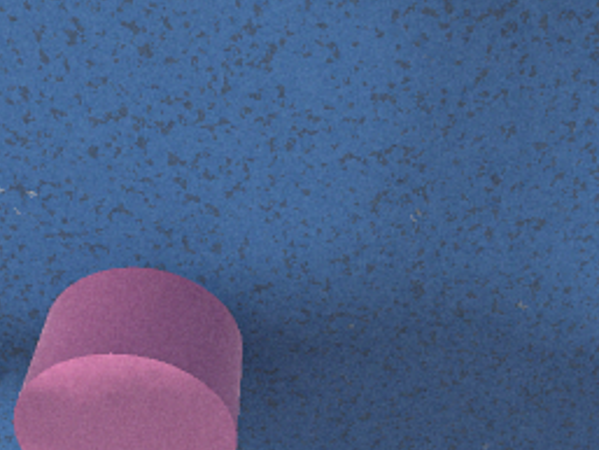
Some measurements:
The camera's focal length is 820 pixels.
Operator: Check which of point (127, 213) and point (273, 416) is farther from the camera.
Options: point (127, 213) | point (273, 416)
Robot: point (273, 416)
Operator: Depth reading at the cylinder at (134, 388)?
Options: 6.5 inches | 10.2 inches
Robot: 6.5 inches
Operator: distance camera point (325, 96)
Options: 3.3 inches | 6.4 inches
Robot: 6.4 inches
